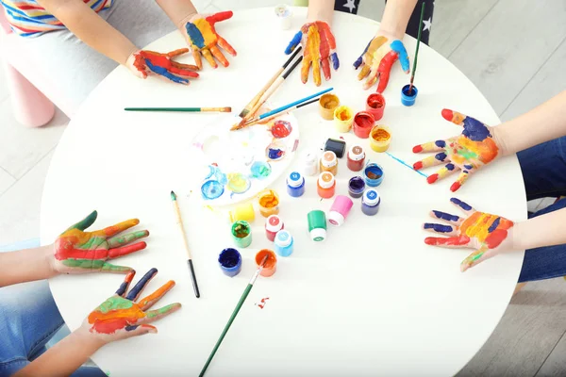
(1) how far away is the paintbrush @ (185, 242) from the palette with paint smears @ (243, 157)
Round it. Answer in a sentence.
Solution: The palette with paint smears @ (243, 157) and the paintbrush @ (185, 242) sit about 0.2 m from each other.
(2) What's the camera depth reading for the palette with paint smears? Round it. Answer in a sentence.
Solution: The palette with paint smears lies at roughly 1.2 m from the camera.
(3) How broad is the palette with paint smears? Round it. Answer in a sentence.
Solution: The palette with paint smears has a width of 0.2 m.
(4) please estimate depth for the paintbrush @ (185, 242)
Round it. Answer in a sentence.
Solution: The paintbrush @ (185, 242) appears at a camera distance of 1.2 m.
